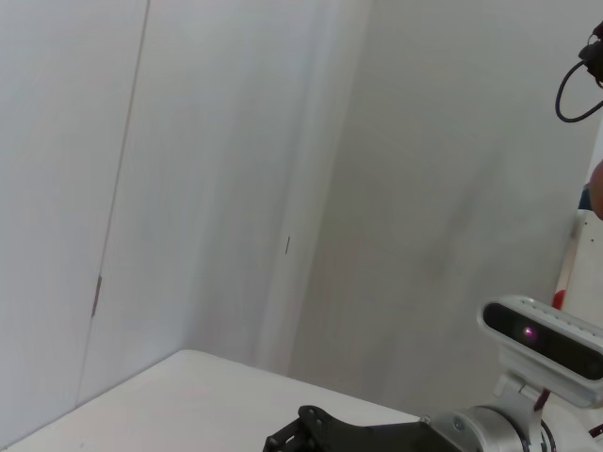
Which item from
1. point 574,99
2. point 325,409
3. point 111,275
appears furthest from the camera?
point 574,99

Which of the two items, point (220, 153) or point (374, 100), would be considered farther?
point (374, 100)

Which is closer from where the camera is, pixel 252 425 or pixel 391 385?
pixel 252 425

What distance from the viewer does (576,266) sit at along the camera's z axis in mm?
1517

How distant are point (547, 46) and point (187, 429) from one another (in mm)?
1313

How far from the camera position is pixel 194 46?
642 mm

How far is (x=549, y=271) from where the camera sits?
1.48 m

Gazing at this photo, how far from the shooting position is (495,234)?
150.2cm

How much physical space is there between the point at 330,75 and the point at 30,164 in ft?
3.04

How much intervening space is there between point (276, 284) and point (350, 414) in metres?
0.51

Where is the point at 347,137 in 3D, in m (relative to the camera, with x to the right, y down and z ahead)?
(0.142, -0.252, 1.575)

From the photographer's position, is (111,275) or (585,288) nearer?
(111,275)

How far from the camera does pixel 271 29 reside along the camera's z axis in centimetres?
85.6

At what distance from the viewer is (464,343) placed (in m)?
1.53

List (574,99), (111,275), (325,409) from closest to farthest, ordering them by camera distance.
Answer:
(111,275), (325,409), (574,99)

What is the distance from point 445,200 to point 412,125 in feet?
0.71

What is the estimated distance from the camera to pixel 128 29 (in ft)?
1.71

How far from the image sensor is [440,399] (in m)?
1.55

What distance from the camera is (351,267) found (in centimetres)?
158.8

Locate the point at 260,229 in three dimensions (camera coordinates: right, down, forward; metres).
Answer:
(-0.064, 0.001, 1.047)

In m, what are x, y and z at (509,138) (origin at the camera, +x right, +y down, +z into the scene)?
(0.549, -0.231, 1.484)

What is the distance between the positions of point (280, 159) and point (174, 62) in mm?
465

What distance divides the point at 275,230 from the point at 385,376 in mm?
659
